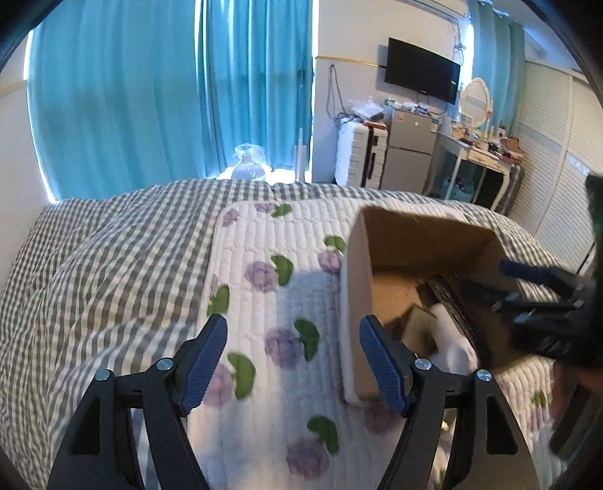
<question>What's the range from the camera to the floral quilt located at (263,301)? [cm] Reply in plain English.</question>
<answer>Around 26.4cm.</answer>
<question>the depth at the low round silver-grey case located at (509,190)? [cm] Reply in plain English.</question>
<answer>I can't see the low round silver-grey case here.</answer>
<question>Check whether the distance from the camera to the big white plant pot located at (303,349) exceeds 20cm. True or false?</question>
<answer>I can't answer that: there isn't a big white plant pot in the photo.</answer>
